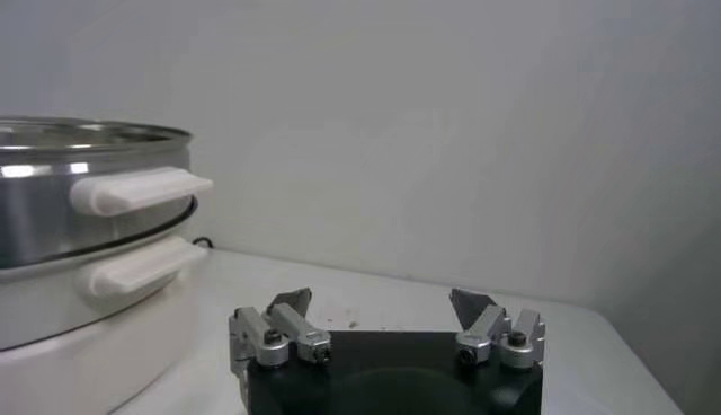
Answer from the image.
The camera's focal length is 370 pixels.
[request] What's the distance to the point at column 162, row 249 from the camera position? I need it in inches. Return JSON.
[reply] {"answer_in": 12}
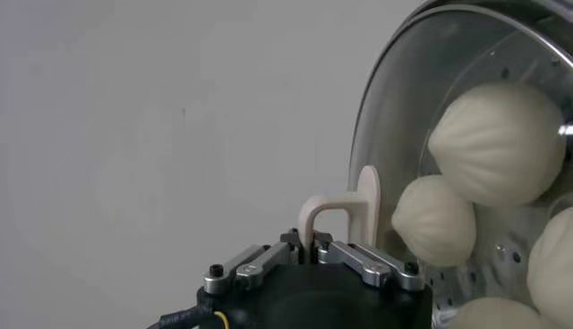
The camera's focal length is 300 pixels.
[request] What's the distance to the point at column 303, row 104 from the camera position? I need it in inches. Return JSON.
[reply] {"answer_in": 19}
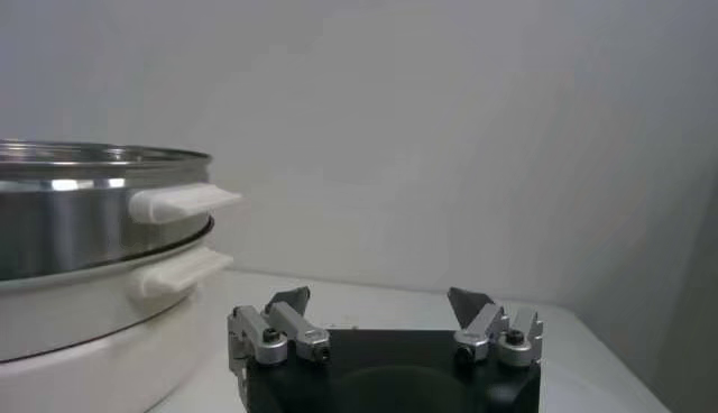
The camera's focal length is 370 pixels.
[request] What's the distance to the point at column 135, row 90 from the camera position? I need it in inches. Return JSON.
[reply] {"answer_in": 25}
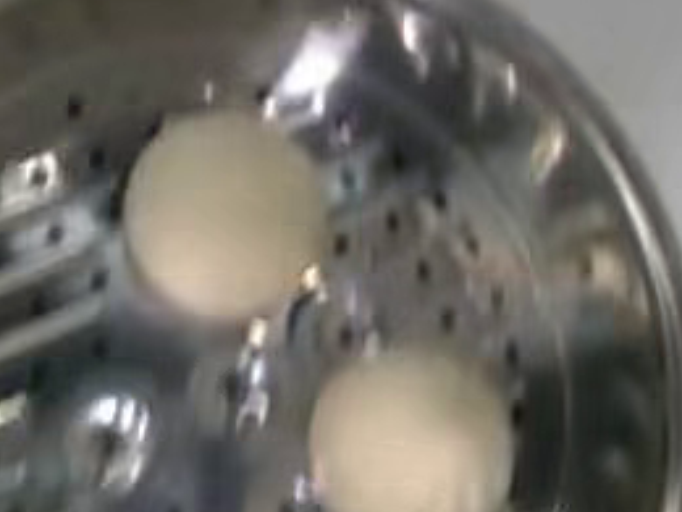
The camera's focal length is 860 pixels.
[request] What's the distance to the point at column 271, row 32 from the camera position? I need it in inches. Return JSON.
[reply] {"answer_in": 14}
